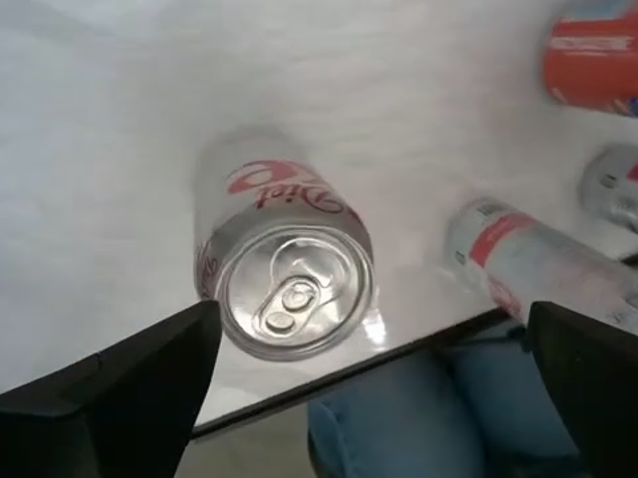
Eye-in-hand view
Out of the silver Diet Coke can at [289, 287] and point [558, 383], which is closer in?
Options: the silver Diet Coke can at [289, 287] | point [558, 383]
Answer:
point [558, 383]
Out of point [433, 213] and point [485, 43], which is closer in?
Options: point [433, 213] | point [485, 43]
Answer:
point [485, 43]
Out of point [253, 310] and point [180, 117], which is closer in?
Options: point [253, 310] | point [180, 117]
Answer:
point [253, 310]
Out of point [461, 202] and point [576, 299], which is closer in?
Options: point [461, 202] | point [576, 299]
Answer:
point [576, 299]
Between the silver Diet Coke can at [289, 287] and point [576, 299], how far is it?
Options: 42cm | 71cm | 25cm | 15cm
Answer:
15cm
